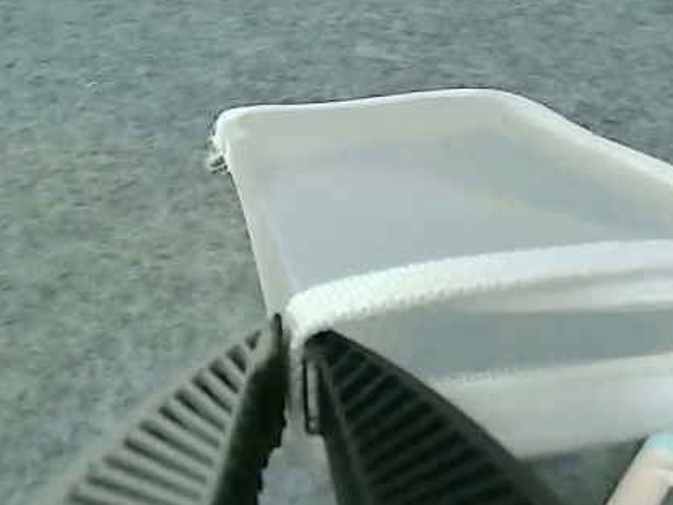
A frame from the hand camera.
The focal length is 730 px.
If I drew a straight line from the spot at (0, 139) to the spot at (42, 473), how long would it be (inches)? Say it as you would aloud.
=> six inches
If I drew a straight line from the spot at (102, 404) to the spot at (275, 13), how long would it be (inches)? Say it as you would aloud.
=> eight inches
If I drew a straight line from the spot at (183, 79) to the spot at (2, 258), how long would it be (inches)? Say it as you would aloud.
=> four inches
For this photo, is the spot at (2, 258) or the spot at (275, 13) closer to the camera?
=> the spot at (2, 258)
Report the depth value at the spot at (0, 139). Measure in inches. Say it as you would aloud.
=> twelve inches
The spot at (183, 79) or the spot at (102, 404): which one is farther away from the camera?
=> the spot at (183, 79)
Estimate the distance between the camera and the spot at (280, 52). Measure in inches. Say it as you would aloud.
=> thirteen inches
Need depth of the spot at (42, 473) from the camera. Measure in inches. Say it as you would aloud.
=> nine inches
